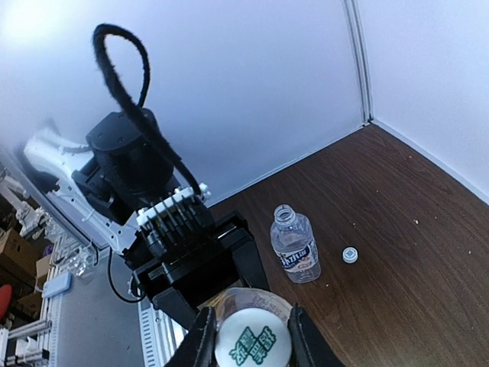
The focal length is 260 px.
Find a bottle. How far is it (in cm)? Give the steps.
Pixel: (291, 231)
Endpoints: (274, 249), (313, 238)
Size in the image = sqrt((313 - 274)^2 + (249 - 238)^2) = 41 px
Actual size: about 6.4 cm
Distance from the camera = focal length * actual size / size in the image = 260 * 6.4 / 41 = 40.6 cm
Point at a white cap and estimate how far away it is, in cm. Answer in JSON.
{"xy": [254, 338], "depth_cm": 8.2}
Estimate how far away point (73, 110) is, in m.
0.500
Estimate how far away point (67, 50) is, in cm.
42.5
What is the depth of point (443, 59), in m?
0.405
